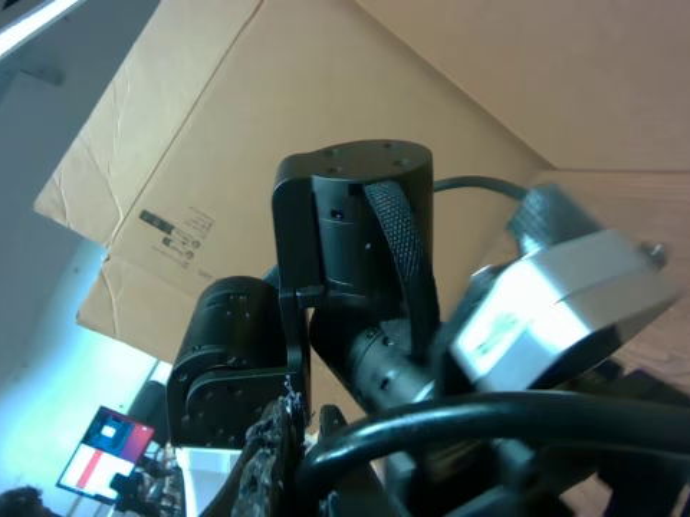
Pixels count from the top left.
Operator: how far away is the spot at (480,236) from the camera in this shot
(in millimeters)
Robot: approx. 1038 mm
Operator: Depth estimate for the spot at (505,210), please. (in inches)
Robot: approx. 40.9 in
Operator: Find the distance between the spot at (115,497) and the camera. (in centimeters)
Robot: approx. 256.9 cm
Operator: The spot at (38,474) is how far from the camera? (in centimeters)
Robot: approx. 366.9 cm
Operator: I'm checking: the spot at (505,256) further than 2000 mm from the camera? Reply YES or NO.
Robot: NO
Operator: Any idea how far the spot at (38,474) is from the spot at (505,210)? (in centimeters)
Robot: approx. 434.0 cm
